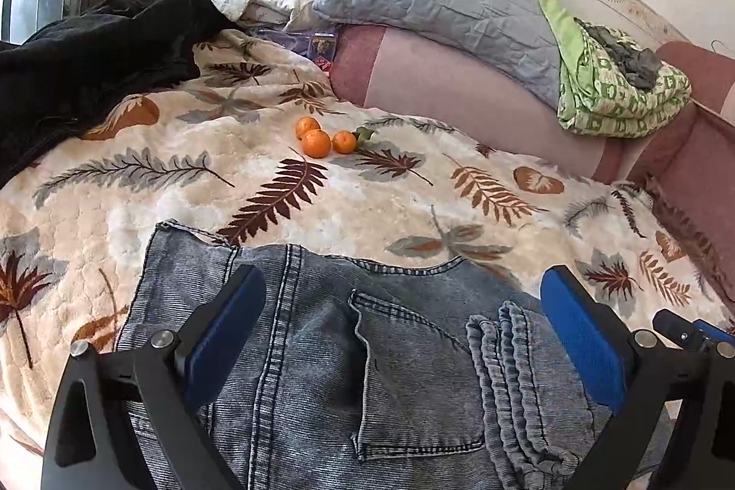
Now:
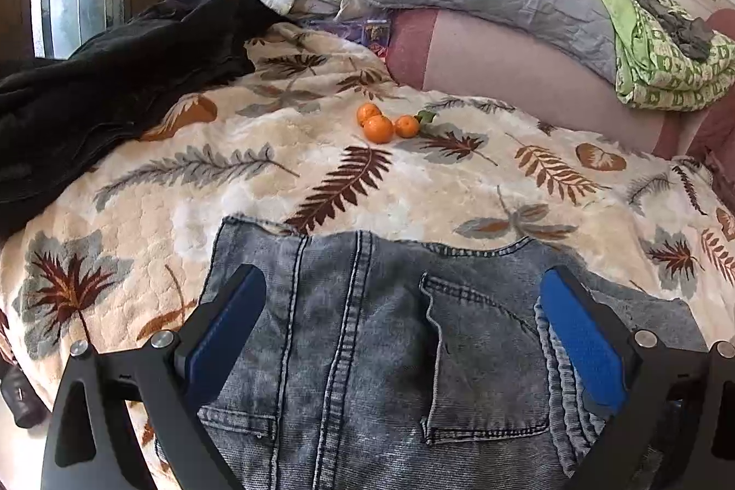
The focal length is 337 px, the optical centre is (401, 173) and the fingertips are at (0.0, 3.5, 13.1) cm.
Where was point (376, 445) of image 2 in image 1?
[307, 460]
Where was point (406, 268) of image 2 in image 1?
[335, 283]
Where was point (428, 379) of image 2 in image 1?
[357, 395]
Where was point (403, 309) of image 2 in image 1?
[331, 325]
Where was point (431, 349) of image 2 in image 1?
[360, 365]
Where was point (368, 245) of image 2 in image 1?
[297, 259]
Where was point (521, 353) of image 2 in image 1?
[453, 371]
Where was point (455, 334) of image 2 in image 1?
[384, 351]
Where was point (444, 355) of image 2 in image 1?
[372, 371]
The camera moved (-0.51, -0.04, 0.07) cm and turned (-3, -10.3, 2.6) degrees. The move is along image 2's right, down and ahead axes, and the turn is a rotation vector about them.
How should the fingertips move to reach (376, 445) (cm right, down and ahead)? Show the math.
Same point in image 1: (307, 460)
Lens distortion: too large to triangulate
Estimated depth ≈ 12.8 cm
Right of the camera ≈ -1.3 cm
Down from the camera ≈ 13.8 cm
From the fingertips = (right, down, depth) - fingertips = (-1.3, 13.8, 12.8) - (0.0, 3.5, 13.1) = (-1.3, 10.3, -0.3) cm
Between the fingers? no
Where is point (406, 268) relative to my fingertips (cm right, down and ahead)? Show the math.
Same point in image 1: (335, 283)
Lens distortion: small
Corrected for the turn = (335, 283) rotated by (3, 10.3, -2.6) degrees = (401, 263)
Disparity in x = 401 - 406 = -5 px, too small to triangulate
Estimated depth ≈ 22.2 cm
Right of the camera ≈ 0.4 cm
Down from the camera ≈ 6.5 cm
From the fingertips = (right, down, depth) - fingertips = (0.4, 6.5, 22.2) - (0.0, 3.5, 13.1) = (0.4, 3.0, 9.1) cm
Between the fingers? no
